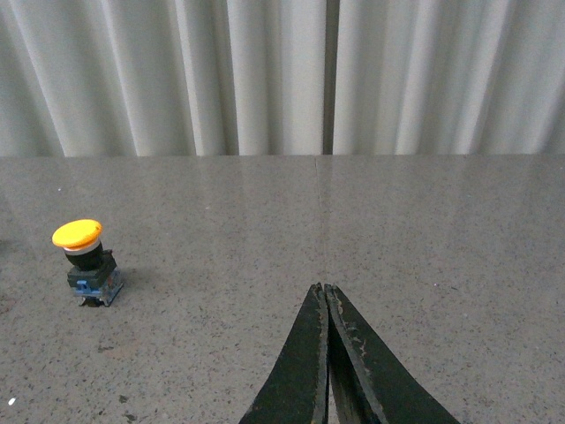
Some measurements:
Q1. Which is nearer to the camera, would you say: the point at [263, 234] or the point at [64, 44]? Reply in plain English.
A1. That would be the point at [263, 234].

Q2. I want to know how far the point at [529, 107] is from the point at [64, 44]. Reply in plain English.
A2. Approximately 81.0 cm.

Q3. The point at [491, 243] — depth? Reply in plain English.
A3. Estimated at 40.9 cm.

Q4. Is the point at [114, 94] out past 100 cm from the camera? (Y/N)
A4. N

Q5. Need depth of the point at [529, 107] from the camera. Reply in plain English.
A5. About 62.4 cm.

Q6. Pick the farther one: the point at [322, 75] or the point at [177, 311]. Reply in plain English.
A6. the point at [322, 75]

